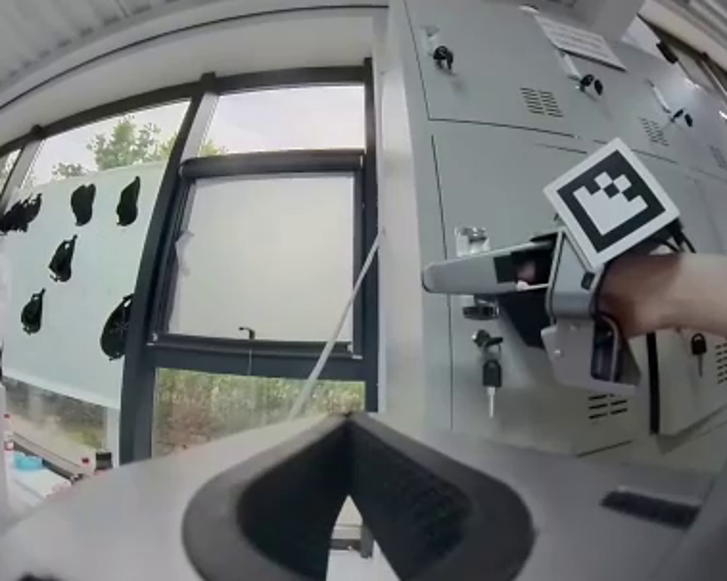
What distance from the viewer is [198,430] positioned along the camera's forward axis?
3.204 feet

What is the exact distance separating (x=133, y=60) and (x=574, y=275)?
210.5cm

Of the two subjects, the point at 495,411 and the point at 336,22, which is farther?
the point at 336,22

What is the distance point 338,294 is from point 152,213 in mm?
903

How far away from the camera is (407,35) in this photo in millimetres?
432

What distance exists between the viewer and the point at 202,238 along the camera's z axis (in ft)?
3.677

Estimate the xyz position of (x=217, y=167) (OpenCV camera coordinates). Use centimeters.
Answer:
(-64.7, -54.7, 113.1)

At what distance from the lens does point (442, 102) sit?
15.32 inches

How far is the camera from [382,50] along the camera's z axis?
101.4 cm

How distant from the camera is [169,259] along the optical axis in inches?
41.93

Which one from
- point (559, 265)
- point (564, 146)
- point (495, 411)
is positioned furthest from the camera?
point (564, 146)

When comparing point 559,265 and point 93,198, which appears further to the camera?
point 93,198

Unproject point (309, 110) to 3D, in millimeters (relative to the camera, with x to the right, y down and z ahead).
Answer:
(-269, -936, 1324)

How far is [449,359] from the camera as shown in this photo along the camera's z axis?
30.3 centimetres

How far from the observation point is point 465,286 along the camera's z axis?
0.747 feet

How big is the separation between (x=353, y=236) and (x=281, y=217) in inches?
12.51

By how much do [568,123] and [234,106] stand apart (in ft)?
5.285

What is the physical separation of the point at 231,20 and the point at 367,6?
70.6 cm

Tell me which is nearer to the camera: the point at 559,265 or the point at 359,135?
the point at 559,265

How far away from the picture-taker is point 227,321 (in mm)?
1043

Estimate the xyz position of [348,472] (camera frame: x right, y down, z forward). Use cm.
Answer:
(-0.5, 6.8, 9.9)

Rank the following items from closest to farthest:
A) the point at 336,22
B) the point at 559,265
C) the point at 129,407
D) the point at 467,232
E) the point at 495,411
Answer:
1. the point at 559,265
2. the point at 495,411
3. the point at 467,232
4. the point at 129,407
5. the point at 336,22

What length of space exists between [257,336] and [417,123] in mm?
908
